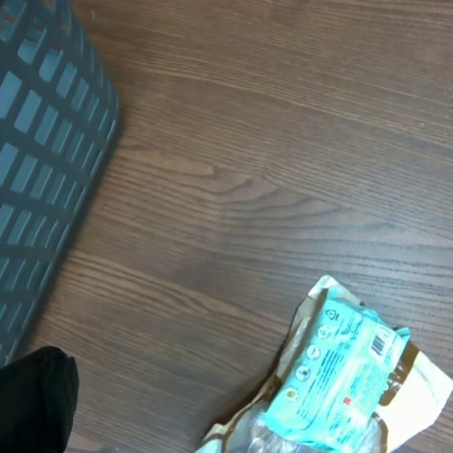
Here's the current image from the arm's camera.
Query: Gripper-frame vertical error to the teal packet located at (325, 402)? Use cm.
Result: down 20.0 centimeters
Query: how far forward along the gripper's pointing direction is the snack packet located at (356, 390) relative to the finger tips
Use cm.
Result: 16.9 centimeters
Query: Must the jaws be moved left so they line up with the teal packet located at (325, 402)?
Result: no
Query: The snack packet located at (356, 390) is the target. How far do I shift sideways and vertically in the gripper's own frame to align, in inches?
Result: right 2.9 inches / down 7.6 inches
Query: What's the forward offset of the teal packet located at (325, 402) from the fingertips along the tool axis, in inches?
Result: 6.5 inches
